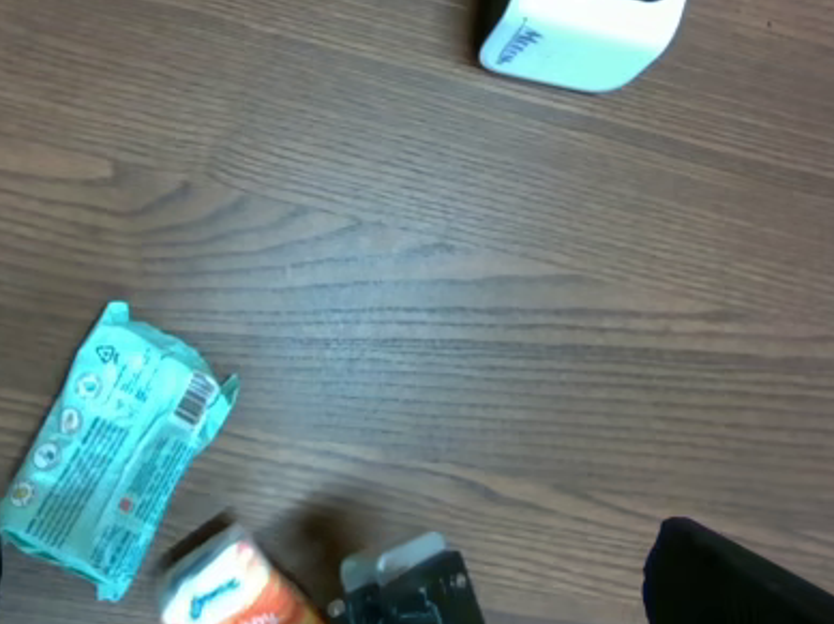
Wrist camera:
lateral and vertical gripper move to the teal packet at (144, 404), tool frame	left: 81 millimeters, down: 118 millimeters
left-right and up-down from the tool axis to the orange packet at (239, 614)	left: 36 millimeters, down: 204 millimeters
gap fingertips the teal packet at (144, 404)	252 millimeters
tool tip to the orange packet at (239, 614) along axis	158 millimeters
